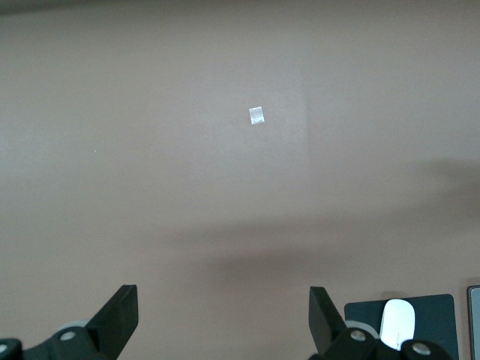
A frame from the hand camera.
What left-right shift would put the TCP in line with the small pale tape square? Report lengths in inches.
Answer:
For the fingers to line up with the small pale tape square, the hand should shift 1.4 in right.
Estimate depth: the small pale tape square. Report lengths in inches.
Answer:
The camera is separated from the small pale tape square by 21.6 in.
